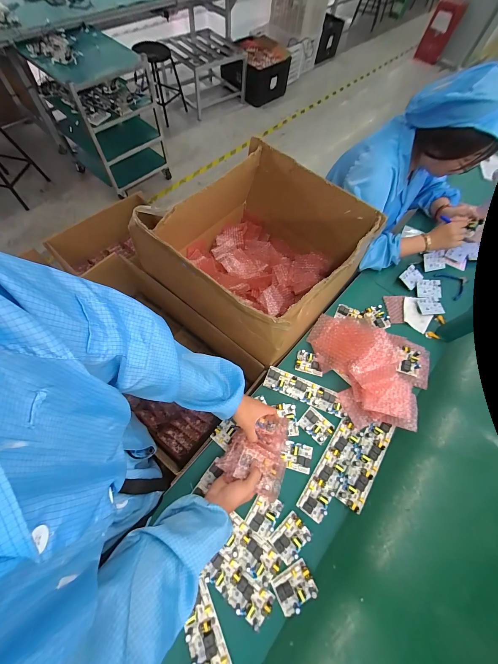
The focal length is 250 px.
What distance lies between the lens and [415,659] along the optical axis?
52.4 centimetres

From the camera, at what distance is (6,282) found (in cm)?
21.5

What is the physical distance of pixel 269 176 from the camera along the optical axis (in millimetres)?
923

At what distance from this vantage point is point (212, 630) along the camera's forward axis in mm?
489

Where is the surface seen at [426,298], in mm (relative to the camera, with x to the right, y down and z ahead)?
(606, -113, 859)

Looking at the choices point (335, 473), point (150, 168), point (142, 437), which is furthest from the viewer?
point (150, 168)

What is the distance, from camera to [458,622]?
0.55 metres

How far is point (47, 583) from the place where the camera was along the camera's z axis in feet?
0.82

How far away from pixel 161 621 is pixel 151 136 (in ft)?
8.16

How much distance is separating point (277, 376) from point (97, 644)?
552mm

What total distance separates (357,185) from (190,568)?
1.03 meters

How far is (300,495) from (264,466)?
6.25 inches

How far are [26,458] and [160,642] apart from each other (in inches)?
11.44

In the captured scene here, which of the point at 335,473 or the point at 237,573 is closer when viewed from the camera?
the point at 237,573

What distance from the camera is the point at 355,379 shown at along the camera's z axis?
0.68 m

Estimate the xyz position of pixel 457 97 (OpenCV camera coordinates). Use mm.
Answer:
(522, -586, 631)

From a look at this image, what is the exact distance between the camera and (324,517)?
0.59 meters

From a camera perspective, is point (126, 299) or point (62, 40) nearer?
point (126, 299)

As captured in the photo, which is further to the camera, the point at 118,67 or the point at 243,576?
the point at 118,67

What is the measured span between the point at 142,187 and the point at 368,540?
2625mm

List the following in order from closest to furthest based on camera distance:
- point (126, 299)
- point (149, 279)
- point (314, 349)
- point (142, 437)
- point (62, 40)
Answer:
point (126, 299) → point (142, 437) → point (314, 349) → point (149, 279) → point (62, 40)

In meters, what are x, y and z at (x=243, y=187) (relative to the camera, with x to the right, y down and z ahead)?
(-0.022, -0.567, 0.988)

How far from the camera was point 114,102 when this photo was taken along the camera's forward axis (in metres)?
1.60
